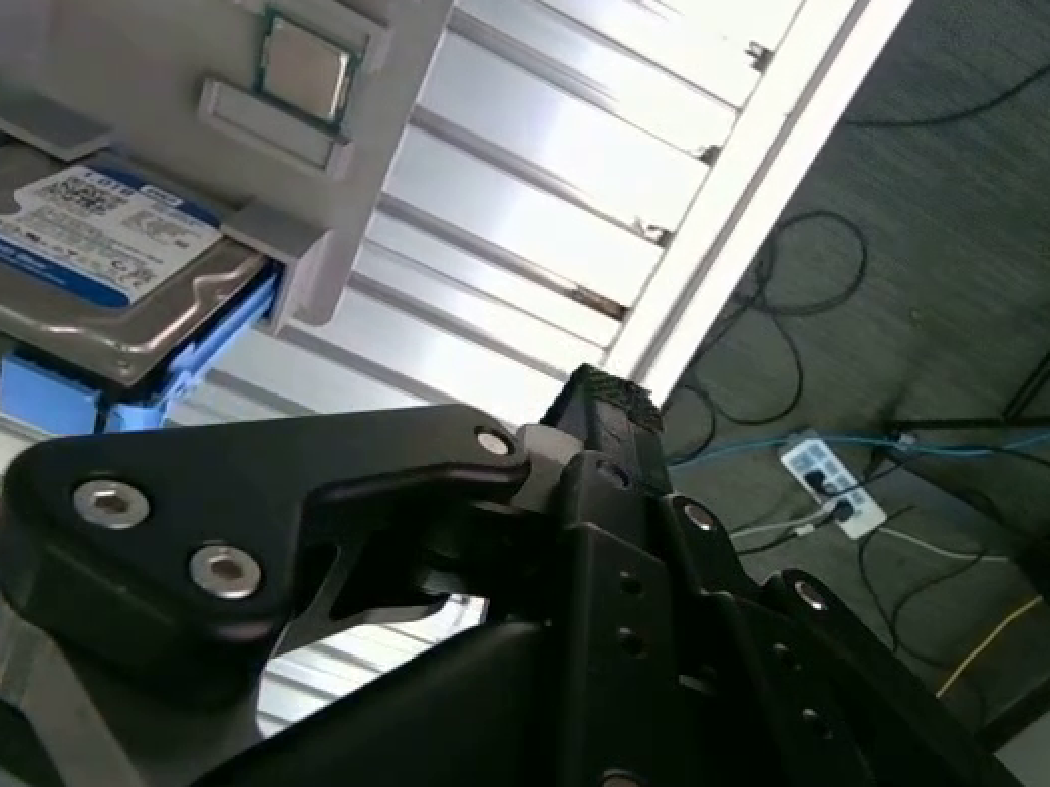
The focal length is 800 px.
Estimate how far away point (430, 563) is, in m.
0.111
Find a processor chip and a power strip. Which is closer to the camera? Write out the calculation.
Processor chip: pixel (304, 65), depth: about 30.4 cm
Power strip: pixel (812, 464), depth: about 136.1 cm
Depths: 30.4 < 136.1
Answer: processor chip
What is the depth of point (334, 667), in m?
0.505
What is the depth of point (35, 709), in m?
0.076
